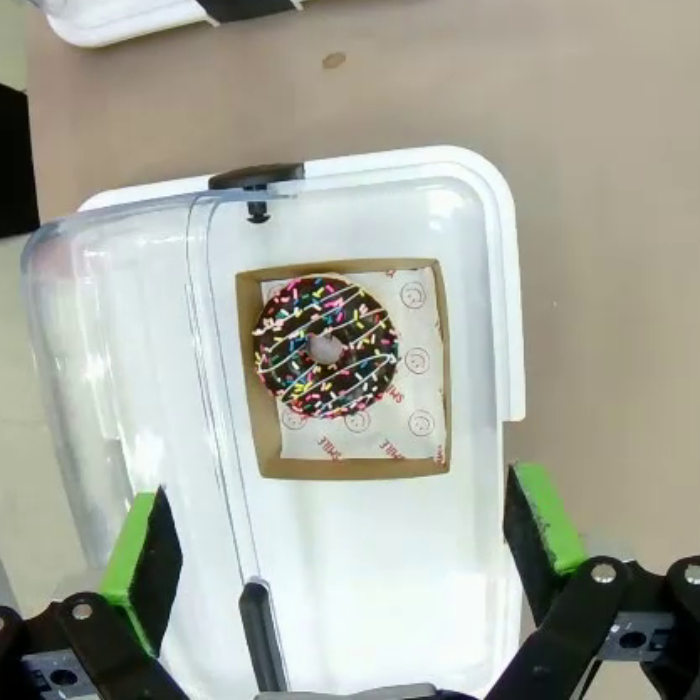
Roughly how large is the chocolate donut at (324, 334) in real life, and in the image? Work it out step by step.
Real size ≈ 9.0 cm
Opposite edges: (254, 346), (397, 346)
Apparent size = 397 - 254 = 143 px
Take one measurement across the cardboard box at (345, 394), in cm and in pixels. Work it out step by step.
Real size ≈ 14.7 cm
Opposite edges: (339, 261), (350, 479)
Apparent size = √((350 - 339)² + (479 - 261)²) = 218 px
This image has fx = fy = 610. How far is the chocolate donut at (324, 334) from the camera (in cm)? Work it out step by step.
Distance = focal length × real size / apparent size = 610 × 9.0 / 143 = 38.4 cm
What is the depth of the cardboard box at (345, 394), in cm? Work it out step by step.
Distance = focal length × real size / apparent size = 610 × 14.7 / 218 = 41.1 cm
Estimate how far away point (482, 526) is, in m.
0.415
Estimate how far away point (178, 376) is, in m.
0.435
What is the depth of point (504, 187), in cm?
35.4
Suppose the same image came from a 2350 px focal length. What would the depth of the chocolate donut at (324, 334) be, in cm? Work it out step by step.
Distance = focal length × real size / apparent size = 2350 × 9.0 / 143 = 147.9 cm
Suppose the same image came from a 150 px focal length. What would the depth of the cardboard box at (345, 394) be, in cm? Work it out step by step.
Distance = focal length × real size / apparent size = 150 × 14.7 / 218 = 10.1 cm
